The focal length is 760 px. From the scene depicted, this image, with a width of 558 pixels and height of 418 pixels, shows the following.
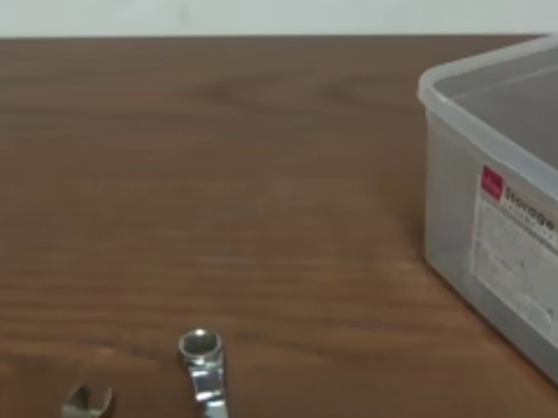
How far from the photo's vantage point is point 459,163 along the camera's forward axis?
12.13 inches

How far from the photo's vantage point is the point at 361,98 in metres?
0.521

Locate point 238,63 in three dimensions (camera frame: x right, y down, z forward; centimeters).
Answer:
(-3.0, -11.1, 56.8)

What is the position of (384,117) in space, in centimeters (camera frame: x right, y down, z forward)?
(7.1, -6.2, 49.9)

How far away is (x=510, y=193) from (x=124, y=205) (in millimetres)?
223

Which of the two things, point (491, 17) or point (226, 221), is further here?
point (491, 17)

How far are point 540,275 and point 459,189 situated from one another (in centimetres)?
5.1

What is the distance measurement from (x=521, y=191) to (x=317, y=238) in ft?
0.470

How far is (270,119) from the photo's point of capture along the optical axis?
1.634 ft

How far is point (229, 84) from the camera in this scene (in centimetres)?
54.0

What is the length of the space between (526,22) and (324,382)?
409mm

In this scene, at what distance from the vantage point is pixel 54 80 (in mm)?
549

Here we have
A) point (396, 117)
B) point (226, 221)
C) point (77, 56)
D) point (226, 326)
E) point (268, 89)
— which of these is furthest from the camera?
point (77, 56)

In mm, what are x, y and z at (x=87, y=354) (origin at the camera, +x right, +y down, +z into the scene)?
(-82, 62, 335)

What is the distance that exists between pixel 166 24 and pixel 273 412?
0.386 metres

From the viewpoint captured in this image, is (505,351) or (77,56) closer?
(505,351)

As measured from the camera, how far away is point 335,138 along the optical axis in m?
0.480

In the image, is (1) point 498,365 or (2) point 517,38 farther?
(2) point 517,38

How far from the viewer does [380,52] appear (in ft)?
1.910

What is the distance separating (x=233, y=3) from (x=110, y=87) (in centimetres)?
12.5

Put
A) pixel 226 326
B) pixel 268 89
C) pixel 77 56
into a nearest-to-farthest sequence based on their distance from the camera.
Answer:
pixel 226 326 < pixel 268 89 < pixel 77 56

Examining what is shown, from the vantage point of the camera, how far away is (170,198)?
428 mm

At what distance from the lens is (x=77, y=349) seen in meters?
0.337
